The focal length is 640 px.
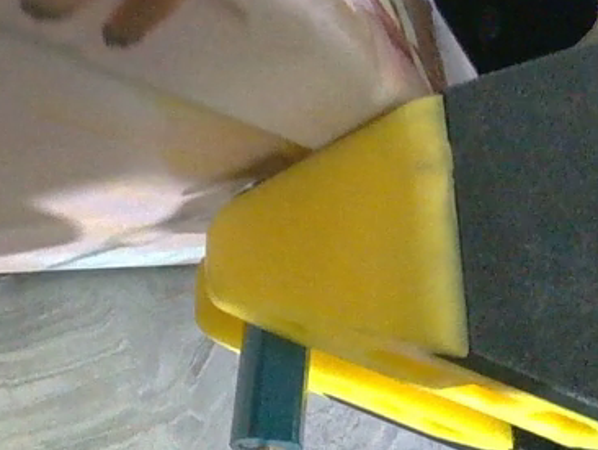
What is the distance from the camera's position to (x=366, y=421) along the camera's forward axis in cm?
25.6

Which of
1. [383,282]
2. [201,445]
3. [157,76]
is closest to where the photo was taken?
[157,76]

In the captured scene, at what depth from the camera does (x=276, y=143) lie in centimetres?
9.1

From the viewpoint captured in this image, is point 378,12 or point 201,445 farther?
point 201,445

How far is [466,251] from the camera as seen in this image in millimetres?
84

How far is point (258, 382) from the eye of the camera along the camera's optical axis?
9.7 cm

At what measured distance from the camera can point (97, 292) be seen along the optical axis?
153 millimetres

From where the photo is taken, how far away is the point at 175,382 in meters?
0.166

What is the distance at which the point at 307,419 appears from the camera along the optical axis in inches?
8.56

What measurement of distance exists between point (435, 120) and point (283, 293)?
1.24 inches

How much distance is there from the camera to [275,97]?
77mm

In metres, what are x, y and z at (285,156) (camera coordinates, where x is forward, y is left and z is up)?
(0.097, 0.002, 0.010)

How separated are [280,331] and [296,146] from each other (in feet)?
0.090

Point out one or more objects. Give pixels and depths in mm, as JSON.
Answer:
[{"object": "padlock", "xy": [268, 390], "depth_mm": 97}]

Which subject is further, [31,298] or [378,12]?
[31,298]

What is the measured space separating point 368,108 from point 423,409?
0.055m

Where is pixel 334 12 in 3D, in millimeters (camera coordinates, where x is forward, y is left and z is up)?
(71, -4, 23)

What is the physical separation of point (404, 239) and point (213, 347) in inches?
4.46
